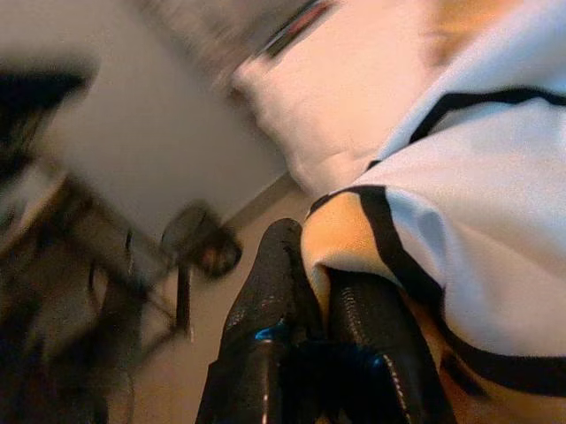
Estimate how far from the lens point column 358, row 198 is. (Unit: centimetres) Round it. Number only.
7
Estimate how far from the lens point column 346, row 306 is. (Unit: centimetres) Round it. Number only.
6
Estimate how far from the lens point column 424, row 321 is. (Unit: centimetres) Round it. Number only.
6
Estimate how far from the lens point column 281, row 87 is. (Unit: centimetres) Round it. Number only.
80
Estimate how far from the lens point column 467, row 307 is. (Unit: centimetres) Round it. Number only.
6
